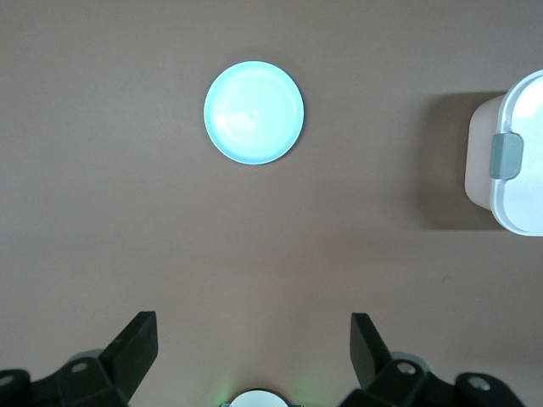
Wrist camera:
**Not the pixel distance, the real one: how far is the spot at pixel x=433, y=206 from the spot at pixel x=449, y=73 in centimeters? Leave out the unit.**
24.6

**Guess how far the spot at pixel x=303, y=202 is from the lens. [centimeters] Leave out the unit.**
64.9

**what depth is the empty light-blue plate at
[centimeters] Leave out the unit.**
61.6

